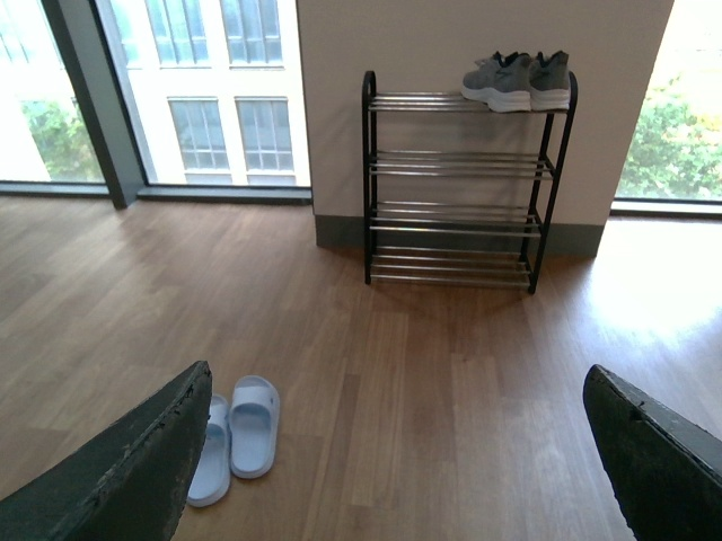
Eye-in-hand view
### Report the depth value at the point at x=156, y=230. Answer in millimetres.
about 1537 millimetres

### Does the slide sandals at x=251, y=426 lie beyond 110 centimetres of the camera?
no

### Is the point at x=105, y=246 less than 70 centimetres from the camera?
no

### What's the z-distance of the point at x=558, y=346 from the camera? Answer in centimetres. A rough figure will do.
about 107 centimetres

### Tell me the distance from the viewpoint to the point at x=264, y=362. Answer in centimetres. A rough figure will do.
about 102 centimetres

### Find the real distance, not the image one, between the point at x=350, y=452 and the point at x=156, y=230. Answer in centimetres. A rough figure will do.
about 109 centimetres

